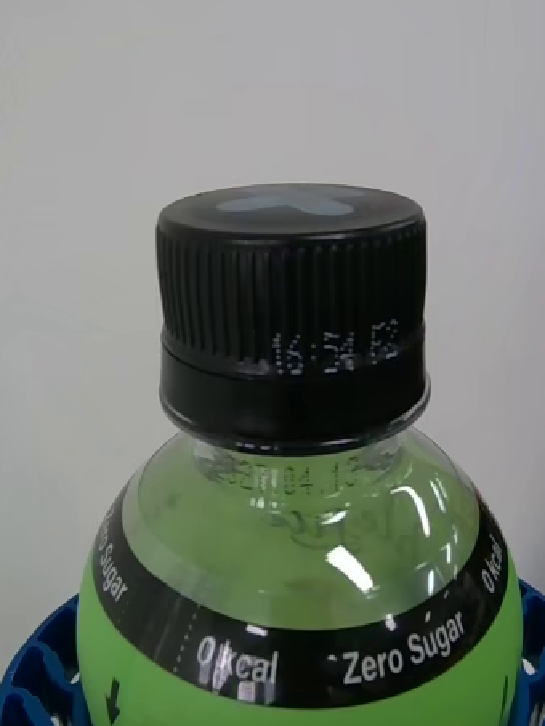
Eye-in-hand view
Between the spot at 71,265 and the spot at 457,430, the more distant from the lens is the spot at 457,430.
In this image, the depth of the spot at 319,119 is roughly 272 millimetres.
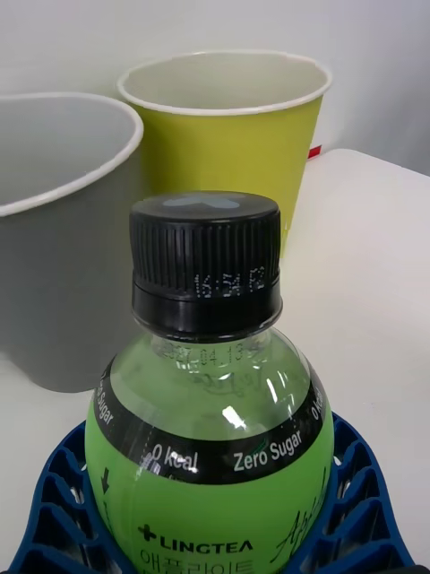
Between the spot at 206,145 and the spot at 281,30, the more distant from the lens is the spot at 281,30.
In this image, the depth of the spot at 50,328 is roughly 284 millimetres.
